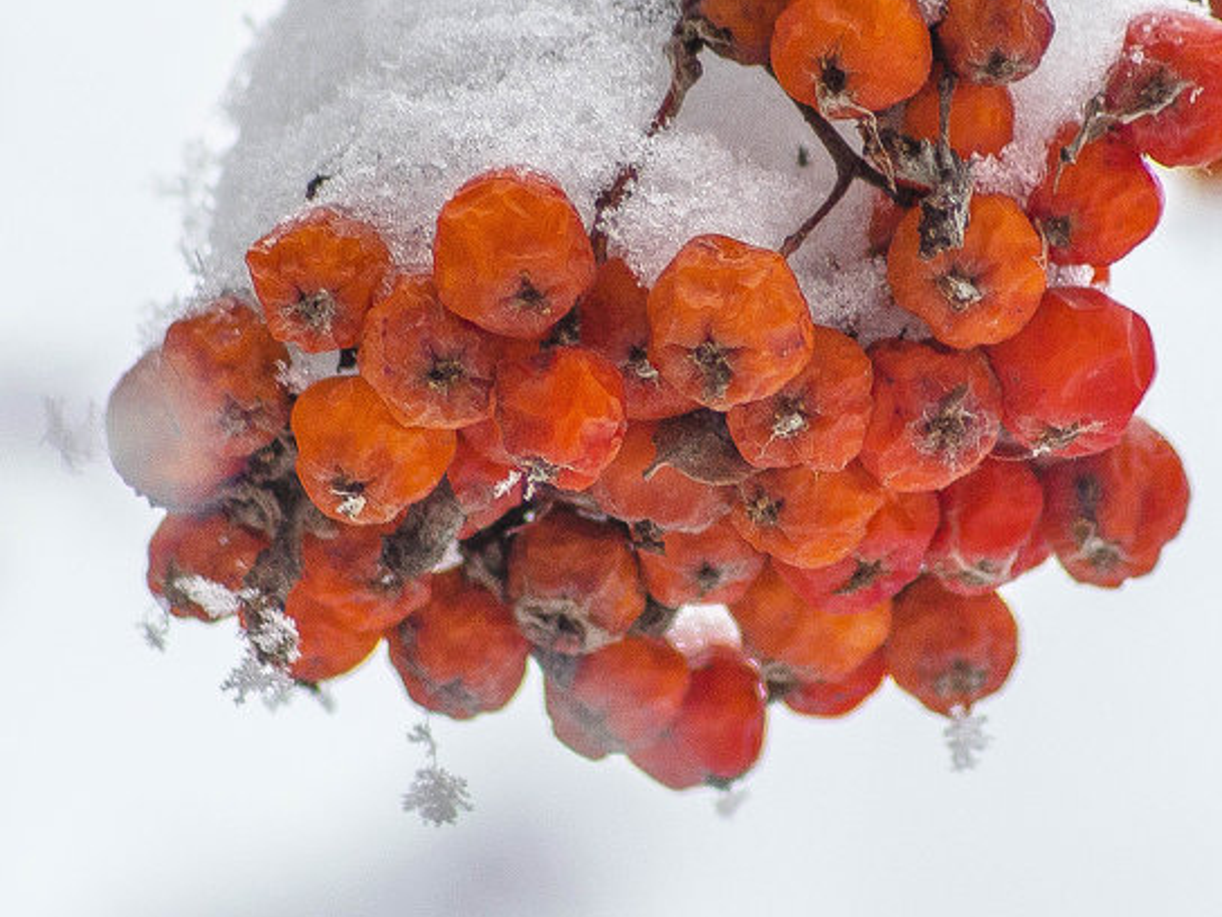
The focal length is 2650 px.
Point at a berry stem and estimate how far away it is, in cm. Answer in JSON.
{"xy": [657, 126], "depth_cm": 14.1}
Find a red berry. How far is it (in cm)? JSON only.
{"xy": [728, 322], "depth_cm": 13.0}
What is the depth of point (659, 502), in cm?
14.1
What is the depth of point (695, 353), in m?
0.130
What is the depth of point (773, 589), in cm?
15.2
